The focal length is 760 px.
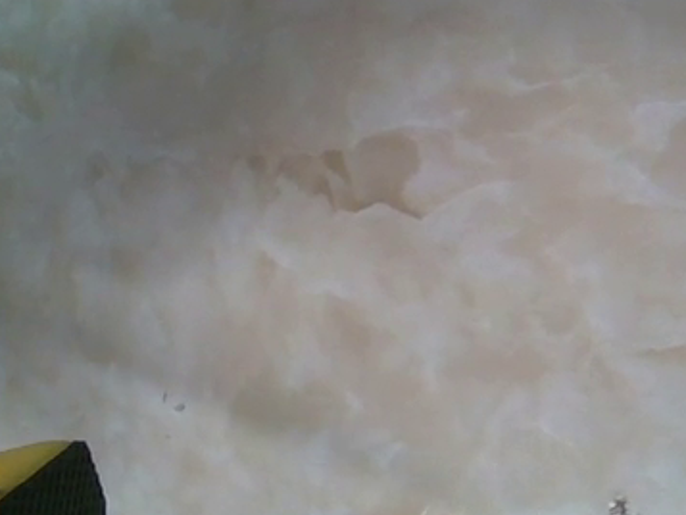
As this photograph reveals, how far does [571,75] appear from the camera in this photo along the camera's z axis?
0.205 metres

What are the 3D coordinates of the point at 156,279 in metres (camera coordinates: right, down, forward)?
(-0.074, 0.008, 0.320)

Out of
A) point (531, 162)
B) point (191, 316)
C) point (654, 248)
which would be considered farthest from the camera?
point (191, 316)

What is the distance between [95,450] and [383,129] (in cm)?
19.8

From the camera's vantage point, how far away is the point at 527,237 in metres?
0.216

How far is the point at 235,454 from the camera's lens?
0.965 feet

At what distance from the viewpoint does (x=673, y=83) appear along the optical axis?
7.38 inches

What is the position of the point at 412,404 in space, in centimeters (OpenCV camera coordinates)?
(2.3, 4.6, 24.4)

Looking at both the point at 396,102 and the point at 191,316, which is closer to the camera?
the point at 396,102

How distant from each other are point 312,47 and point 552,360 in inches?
5.33

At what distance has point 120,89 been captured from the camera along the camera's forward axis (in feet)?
1.089

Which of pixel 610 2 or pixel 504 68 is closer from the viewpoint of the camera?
pixel 610 2

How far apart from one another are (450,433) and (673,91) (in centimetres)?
12.1

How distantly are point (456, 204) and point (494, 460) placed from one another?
77 millimetres

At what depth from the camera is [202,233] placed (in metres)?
0.302

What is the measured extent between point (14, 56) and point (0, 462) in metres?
0.335

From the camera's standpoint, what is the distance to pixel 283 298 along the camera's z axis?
0.908 feet

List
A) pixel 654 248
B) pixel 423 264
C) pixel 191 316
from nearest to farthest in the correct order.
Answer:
pixel 654 248
pixel 423 264
pixel 191 316

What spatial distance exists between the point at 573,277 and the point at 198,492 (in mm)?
176

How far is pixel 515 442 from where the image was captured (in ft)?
0.727

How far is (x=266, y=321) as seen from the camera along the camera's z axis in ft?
0.927

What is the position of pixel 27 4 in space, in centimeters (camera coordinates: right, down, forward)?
(-14.9, -12.1, 37.4)

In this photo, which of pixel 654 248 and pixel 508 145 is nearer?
pixel 654 248
